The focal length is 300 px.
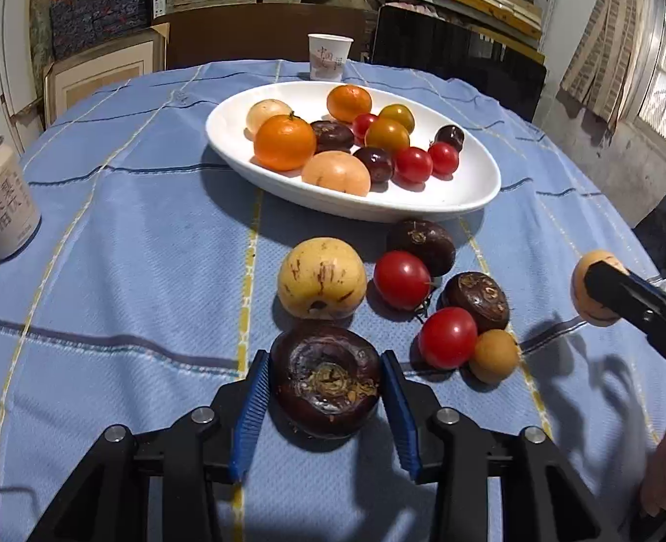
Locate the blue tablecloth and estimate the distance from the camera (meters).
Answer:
[131, 266], 0.149 meters

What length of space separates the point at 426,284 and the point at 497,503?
0.119 m

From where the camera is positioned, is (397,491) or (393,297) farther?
(393,297)

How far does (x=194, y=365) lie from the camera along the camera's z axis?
0.407 ft

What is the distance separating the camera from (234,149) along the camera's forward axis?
0.219 metres

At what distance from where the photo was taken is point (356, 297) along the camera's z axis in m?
0.138

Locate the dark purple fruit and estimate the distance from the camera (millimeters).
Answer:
(326, 378), 100 millimeters

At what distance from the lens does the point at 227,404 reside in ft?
0.265

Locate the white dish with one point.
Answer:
[474, 191]

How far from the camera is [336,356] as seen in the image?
105 mm

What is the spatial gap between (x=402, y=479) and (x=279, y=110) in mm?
269

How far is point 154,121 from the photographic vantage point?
28.4cm

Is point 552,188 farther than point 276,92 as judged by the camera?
Yes

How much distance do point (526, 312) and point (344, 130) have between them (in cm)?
19.7

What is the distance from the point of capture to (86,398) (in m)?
0.099

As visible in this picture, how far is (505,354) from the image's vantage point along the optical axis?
0.403 feet

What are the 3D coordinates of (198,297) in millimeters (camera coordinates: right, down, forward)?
(-71, 14, 148)

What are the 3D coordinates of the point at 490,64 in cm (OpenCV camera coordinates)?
(77.1, -101.1, 106.6)

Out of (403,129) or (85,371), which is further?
(403,129)
